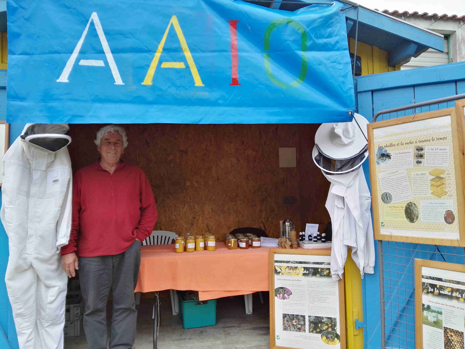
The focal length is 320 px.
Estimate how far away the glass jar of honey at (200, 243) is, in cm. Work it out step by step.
Edges: (200, 235), (200, 250)
True size ≈ 15.9 cm
Apparent size = 250 - 235 = 15 px
Depth = focal length · true size / apparent size = 320 · 15.9 / 15 = 339.2 cm
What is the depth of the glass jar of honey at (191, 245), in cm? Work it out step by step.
Edges: (190, 235), (190, 252)
True size ≈ 16.1 cm
Apparent size = 252 - 235 = 17 px
Depth = focal length · true size / apparent size = 320 · 16.1 / 17 = 303.1 cm
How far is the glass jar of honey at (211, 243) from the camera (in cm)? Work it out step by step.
Edges: (210, 235), (210, 250)
True size ≈ 15.6 cm
Apparent size = 250 - 235 = 15 px
Depth = focal length · true size / apparent size = 320 · 15.6 / 15 = 332.8 cm
